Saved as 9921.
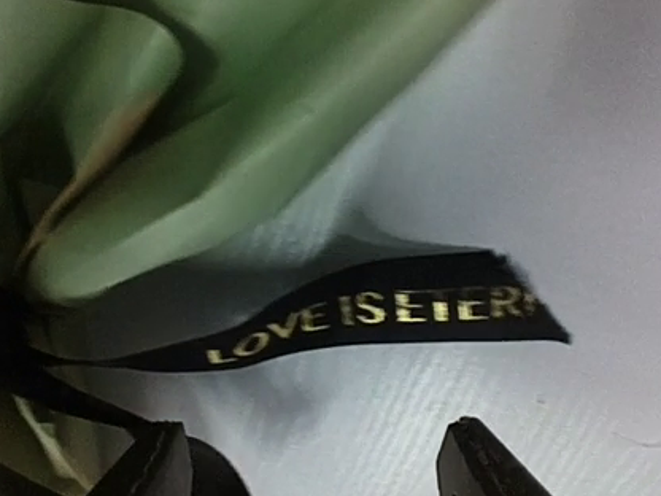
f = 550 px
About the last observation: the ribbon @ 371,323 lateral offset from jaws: Right by 0.013 m
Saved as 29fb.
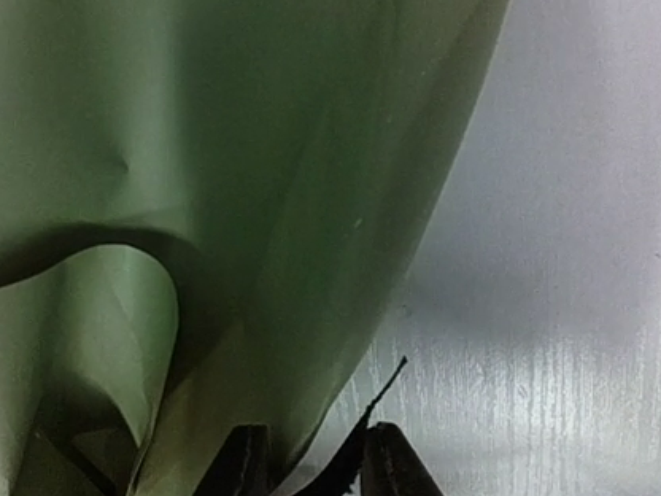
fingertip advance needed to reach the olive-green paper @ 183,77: 0.056 m
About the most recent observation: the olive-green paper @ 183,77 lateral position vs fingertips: Left by 0.031 m
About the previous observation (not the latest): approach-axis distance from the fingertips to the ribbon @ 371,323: 0.044 m
